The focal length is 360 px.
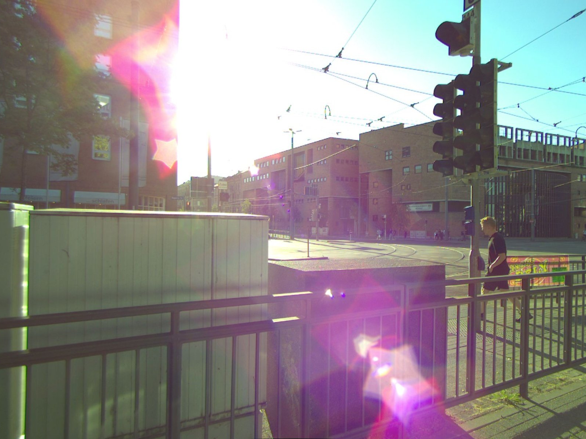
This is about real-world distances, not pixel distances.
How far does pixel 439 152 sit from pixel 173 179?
25.1 metres

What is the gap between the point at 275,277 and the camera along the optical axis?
10.7m

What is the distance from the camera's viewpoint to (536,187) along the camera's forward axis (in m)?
65.6

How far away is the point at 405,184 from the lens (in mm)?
73113

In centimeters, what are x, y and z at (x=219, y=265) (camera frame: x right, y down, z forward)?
(-276, 166, 1353)

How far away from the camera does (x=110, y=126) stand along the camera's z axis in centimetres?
1326

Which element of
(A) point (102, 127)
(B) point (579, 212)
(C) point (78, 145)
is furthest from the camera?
(B) point (579, 212)

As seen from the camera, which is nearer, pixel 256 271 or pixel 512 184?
pixel 256 271

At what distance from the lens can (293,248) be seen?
1002 inches

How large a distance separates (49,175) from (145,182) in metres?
7.20

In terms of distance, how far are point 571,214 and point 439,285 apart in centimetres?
8421

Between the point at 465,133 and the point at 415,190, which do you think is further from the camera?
the point at 415,190

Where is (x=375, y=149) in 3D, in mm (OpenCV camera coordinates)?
(17033, -13773, 73751)

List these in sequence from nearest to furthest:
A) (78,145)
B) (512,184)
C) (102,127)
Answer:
1. (102,127)
2. (78,145)
3. (512,184)

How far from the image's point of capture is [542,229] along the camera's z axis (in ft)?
216

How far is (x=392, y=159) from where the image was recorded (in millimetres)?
70467

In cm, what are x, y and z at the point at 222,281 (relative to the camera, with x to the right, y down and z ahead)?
(-195, 165, 996)

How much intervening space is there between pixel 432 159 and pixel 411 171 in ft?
215

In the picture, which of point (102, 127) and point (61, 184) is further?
point (61, 184)

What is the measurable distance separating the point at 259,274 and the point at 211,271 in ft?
5.88

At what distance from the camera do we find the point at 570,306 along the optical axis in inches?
270

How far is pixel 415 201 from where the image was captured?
2631 inches

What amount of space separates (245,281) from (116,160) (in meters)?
15.7
